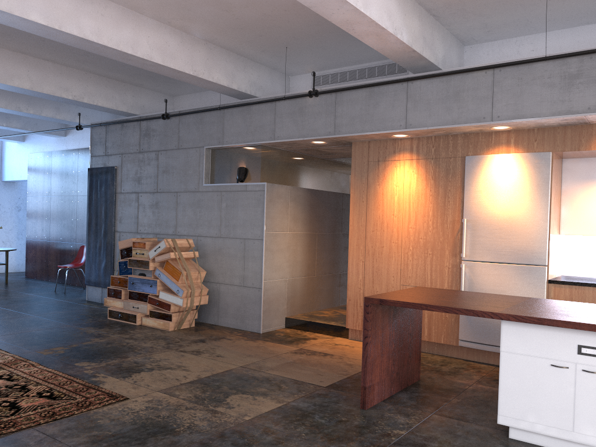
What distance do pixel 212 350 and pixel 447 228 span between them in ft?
10.6

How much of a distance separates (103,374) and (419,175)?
14.0 feet

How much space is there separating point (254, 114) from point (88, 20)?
252 centimetres

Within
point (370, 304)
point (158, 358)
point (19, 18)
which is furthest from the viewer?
point (158, 358)

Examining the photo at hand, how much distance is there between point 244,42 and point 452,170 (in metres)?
3.23

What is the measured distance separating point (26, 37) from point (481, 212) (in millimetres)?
6382

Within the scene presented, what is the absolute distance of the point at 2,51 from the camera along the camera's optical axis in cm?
743

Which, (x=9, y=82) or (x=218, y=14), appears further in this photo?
(x=9, y=82)

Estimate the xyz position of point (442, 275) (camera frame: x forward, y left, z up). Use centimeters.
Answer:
(633, -151, -50)

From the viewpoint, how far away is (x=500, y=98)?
17.9 ft

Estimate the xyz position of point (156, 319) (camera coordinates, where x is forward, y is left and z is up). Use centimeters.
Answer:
(749, 238, -123)

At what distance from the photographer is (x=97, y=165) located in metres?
9.62

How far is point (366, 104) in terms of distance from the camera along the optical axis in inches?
251

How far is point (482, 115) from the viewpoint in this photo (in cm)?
557

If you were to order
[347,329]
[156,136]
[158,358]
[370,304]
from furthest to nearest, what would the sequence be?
[156,136] > [347,329] > [158,358] > [370,304]

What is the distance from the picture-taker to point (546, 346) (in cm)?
369

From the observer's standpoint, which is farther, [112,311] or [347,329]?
[112,311]

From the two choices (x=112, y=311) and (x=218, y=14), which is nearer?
(x=218, y=14)

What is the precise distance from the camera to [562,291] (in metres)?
5.57

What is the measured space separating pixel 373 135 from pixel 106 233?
5.50 metres

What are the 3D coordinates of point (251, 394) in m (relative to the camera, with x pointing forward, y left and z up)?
(4.68, 0.62, -1.45)

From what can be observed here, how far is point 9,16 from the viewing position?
4.95 metres

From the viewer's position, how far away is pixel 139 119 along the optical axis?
28.7 feet
